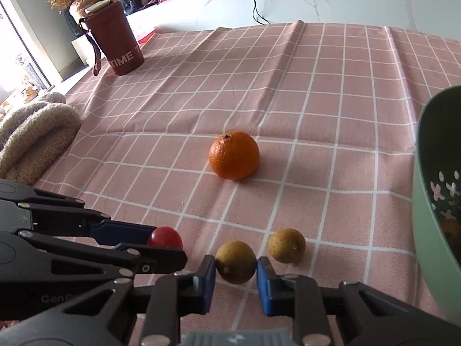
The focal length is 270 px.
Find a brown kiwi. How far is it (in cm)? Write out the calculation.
Position in the image: (236, 259)
Edges: (235, 240), (235, 284)
Span in the image = 284 − 240 = 44 px
Actual span ≈ 2.2 cm
Distance = focal length × actual span ÷ span in the image = 270 × 2.2 ÷ 44 = 13.5 cm
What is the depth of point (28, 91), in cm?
219.0
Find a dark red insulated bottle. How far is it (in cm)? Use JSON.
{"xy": [106, 20], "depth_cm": 38.9}
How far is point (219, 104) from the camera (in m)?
0.318
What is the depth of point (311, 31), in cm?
40.5
